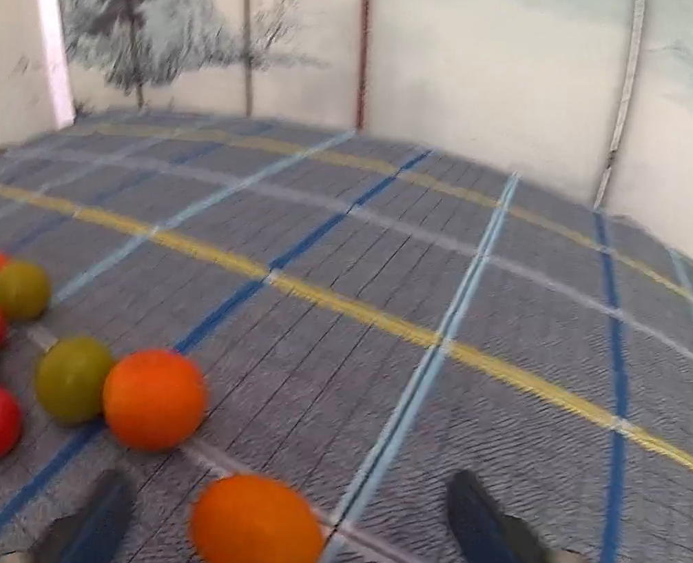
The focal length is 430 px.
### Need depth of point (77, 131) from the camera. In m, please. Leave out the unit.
0.575

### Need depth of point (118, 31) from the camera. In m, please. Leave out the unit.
1.194

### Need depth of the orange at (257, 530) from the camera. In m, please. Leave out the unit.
0.096

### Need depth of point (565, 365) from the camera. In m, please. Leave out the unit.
0.206

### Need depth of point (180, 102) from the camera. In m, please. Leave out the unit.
1.274

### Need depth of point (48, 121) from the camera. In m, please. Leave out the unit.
1.490

